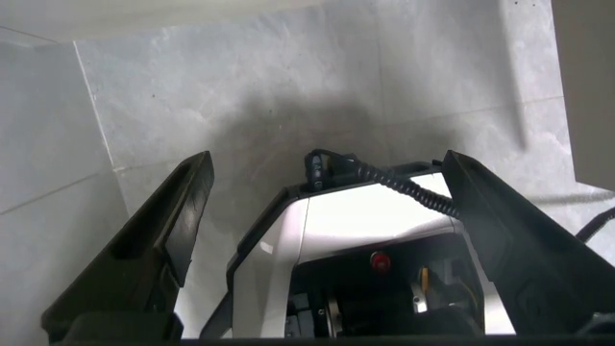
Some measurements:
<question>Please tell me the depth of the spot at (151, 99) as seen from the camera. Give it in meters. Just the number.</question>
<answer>0.59</answer>
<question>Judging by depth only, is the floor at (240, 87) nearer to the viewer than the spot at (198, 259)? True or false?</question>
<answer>True.</answer>
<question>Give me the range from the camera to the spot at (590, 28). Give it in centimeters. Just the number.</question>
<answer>50</answer>
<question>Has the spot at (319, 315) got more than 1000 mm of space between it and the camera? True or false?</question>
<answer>False.</answer>
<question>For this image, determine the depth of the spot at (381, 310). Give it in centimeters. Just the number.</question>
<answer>54</answer>
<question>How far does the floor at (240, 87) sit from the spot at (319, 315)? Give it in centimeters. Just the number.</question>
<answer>44</answer>
